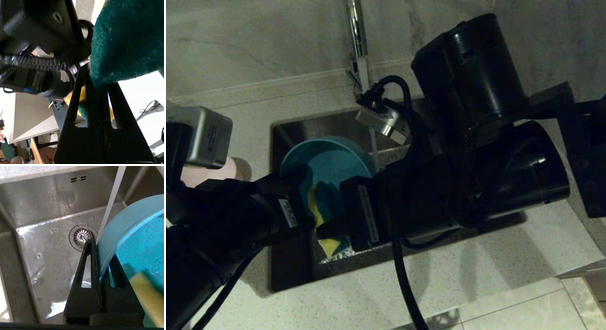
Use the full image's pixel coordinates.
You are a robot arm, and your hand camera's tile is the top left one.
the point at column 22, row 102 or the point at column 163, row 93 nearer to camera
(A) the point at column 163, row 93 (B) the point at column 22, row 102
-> A
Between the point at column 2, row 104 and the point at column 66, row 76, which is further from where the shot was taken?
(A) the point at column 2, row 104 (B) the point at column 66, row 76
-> A
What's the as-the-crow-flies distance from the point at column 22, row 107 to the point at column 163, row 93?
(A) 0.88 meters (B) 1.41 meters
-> B
